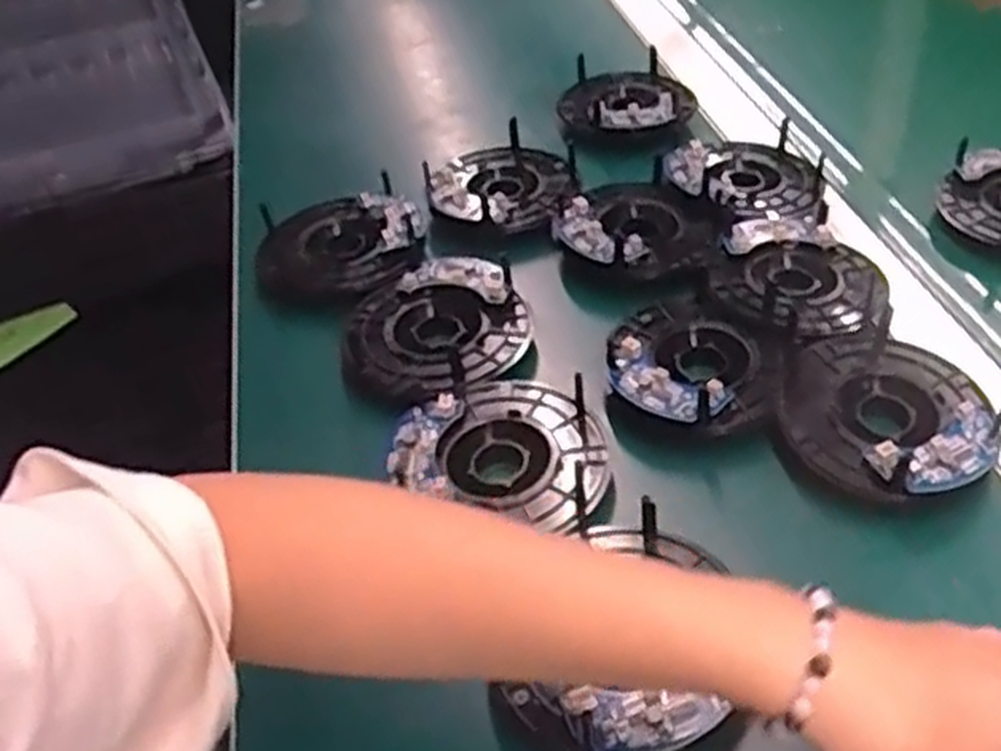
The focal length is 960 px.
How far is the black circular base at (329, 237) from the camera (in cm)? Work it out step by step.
Endpoints: (255, 270), (423, 220)
True span ≈ 10.6 cm
Span in pixels = sqrt((423 - 255)^2 + (270 - 220)^2) = 175 px
Distance from the camera = focal length * true span / span in pixels = 960 * 10.6 / 175 = 58.1 cm
